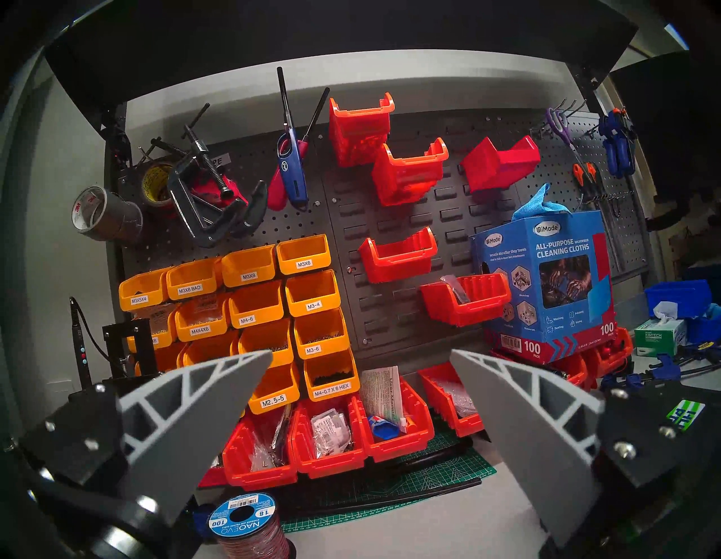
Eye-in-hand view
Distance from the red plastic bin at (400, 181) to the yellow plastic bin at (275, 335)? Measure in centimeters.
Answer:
Approximately 35.1 cm
